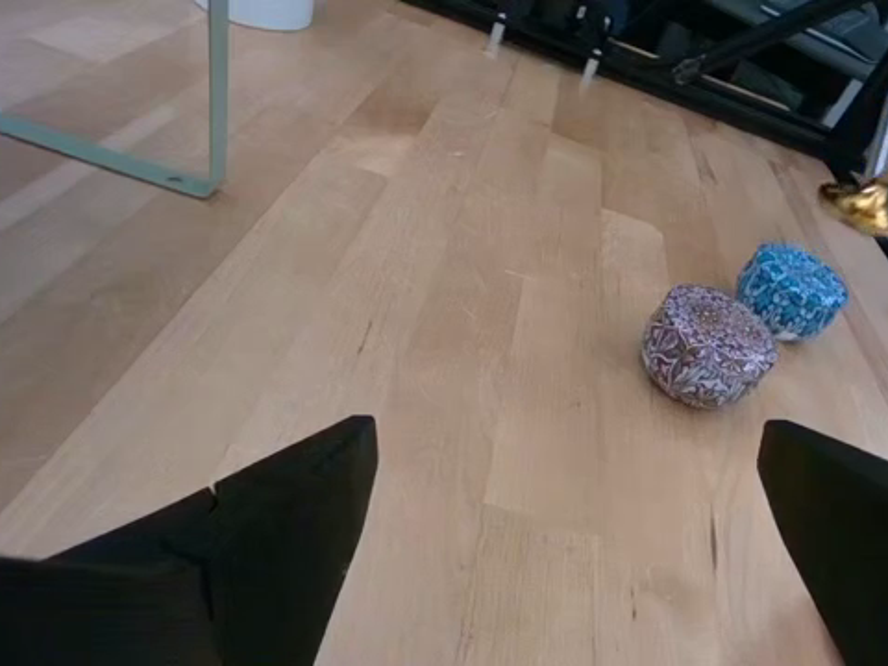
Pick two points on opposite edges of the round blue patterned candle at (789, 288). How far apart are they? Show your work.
True span ≈ 6.2 cm
Edges: (755, 253), (825, 324)
Span in pixels = sqrt((825 - 755)^2 + (324 - 253)^2) = 100 px
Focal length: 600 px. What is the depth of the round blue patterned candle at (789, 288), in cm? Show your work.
Distance = focal length * true span / span in pixels = 600 * 6.2 / 100 = 37.2 cm
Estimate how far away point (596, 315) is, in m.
0.342
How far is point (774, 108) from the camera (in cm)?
74.1
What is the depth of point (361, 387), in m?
0.252
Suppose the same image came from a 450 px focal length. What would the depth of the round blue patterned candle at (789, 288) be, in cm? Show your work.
Distance = focal length * true span / span in pixels = 450 * 6.2 / 100 = 27.9 cm
